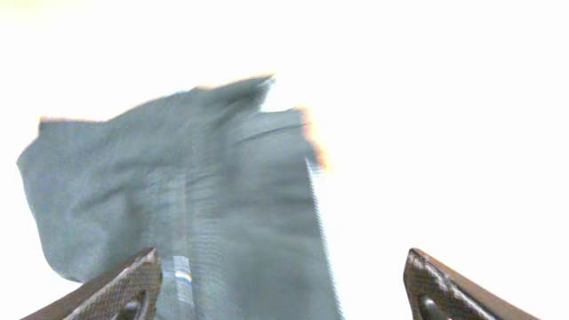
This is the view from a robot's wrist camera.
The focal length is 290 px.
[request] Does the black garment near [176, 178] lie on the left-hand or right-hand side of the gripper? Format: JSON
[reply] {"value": "left"}
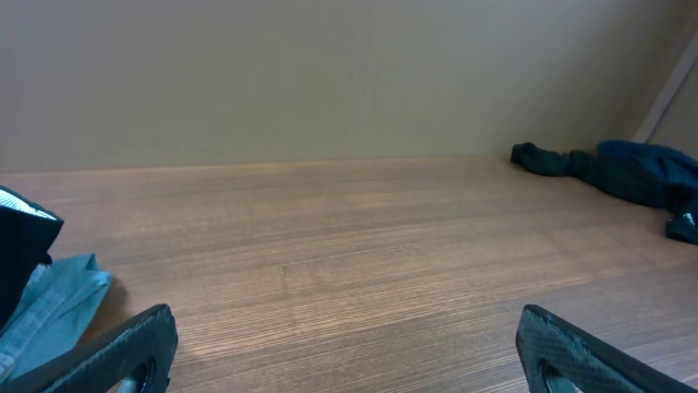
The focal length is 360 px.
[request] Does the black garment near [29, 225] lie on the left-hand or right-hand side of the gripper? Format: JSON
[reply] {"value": "left"}
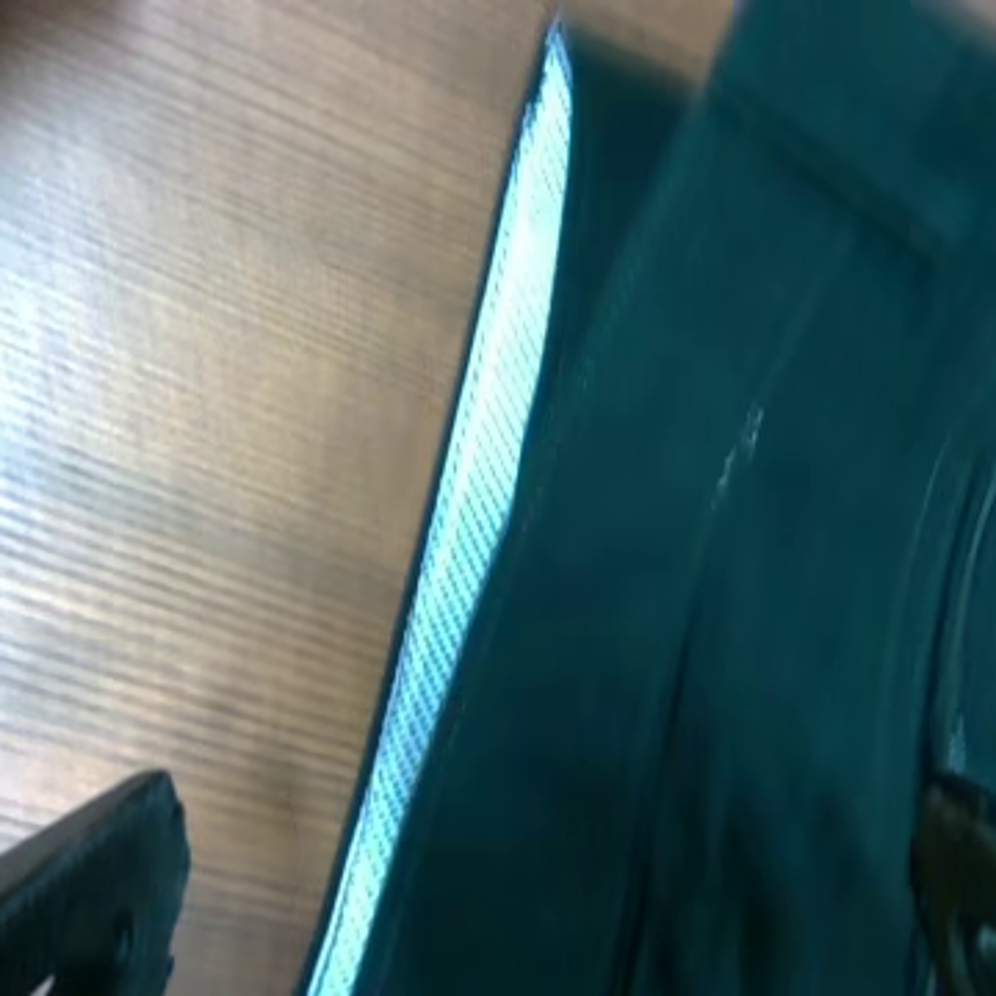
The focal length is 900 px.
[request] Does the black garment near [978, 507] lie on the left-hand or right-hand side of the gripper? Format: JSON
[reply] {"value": "right"}
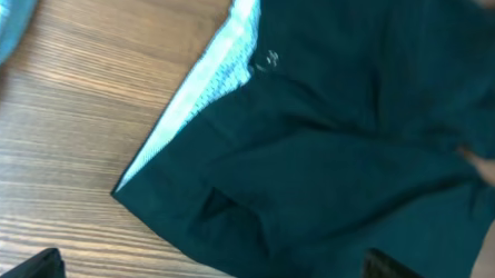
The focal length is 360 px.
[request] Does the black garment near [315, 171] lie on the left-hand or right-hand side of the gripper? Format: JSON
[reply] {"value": "right"}
